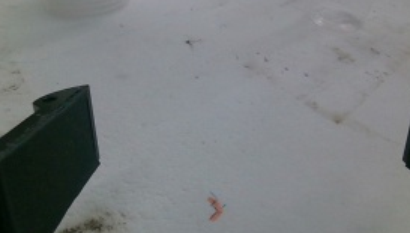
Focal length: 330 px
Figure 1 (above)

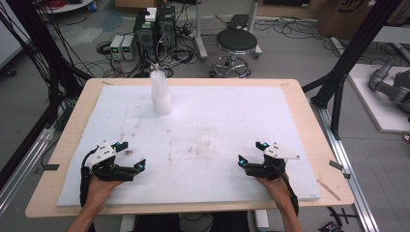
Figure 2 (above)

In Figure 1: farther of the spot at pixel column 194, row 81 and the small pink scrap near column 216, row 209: the spot at pixel column 194, row 81
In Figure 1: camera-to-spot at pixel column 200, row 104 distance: 193 mm
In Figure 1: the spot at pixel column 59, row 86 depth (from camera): 199 mm
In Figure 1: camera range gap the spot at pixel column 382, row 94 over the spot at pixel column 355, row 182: 53 mm
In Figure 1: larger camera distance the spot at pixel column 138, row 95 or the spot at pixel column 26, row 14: the spot at pixel column 26, row 14
